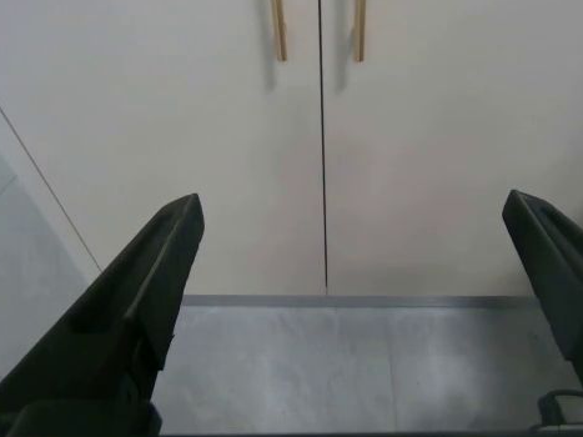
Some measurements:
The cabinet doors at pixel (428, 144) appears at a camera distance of 528 mm.
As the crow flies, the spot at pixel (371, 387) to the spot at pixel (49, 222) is 612 mm.
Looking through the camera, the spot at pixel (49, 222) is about 664 mm away.
